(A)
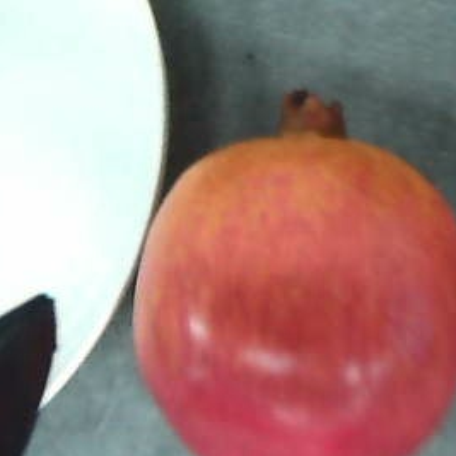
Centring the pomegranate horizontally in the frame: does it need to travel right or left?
left
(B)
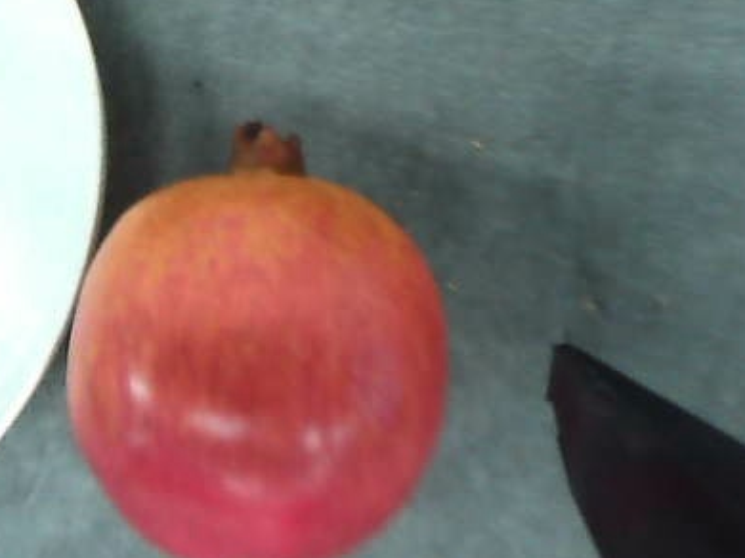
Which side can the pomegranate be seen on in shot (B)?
left
